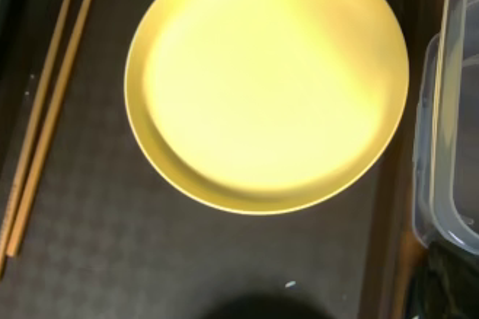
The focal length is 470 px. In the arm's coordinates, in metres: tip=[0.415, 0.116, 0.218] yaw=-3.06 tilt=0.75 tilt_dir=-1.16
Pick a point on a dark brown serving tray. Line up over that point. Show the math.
Dark brown serving tray: at (134, 262)
Spot straight below the gripper: (284, 254)
Gap right in the image ≈ -0.101 m
Gap up in the image ≈ -0.007 m
Image right, in the arm's axes = (cos(yaw), sin(yaw)) = (cos(-3.06), sin(-3.06)) = (-0.997, -0.082)
Image up, in the arm's axes = (-sin(yaw), cos(yaw)) = (0.082, -0.997)
Move = gap right × image right + gap up × image up = -0.101 × (-0.997, -0.082) + (-0.007) × (0.082, -0.997) = (0.100, 0.015) m
Goal = tip + move = (0.415, 0.116) + (0.100, 0.015) = (0.515, 0.131) m
Distance to move = √(0.100² + 0.015²) = 0.101 m
Lined up before the move (within 0.02 m)? 0.101 ≥ 0.02, so no
